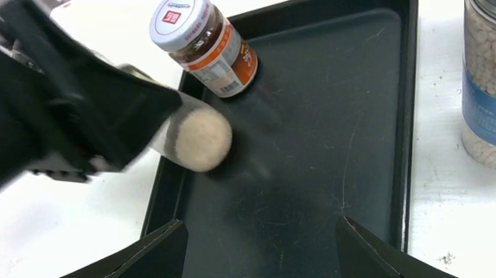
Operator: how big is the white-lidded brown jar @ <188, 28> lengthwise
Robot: 10.5 cm.
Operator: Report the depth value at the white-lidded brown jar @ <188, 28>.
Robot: 27.5 cm.
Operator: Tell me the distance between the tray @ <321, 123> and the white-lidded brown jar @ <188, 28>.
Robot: 13.5 cm.
